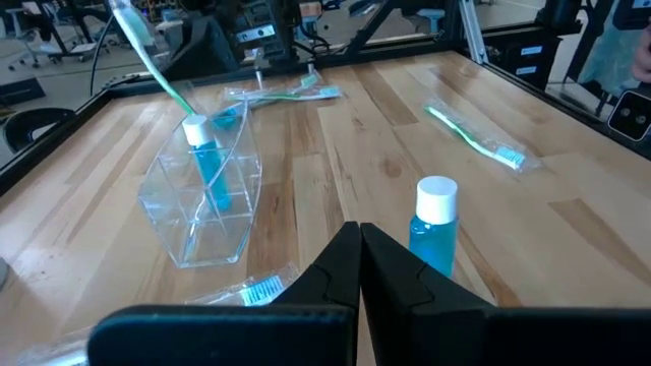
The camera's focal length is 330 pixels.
- Which one's further back, pixel x=434, y=116 or pixel x=211, y=156?
= pixel x=434, y=116
- How far back from the lens is pixel x=284, y=250 in centimeters? Leave out the unit.
= 28.7
- How far does the white cap seen at x=197, y=129 lie from the point of view of this shot in centimeters? Leave out the unit.
= 29.8
- What is the depth value of pixel x=563, y=126 in centimeters? Leave out the unit.
= 39.2
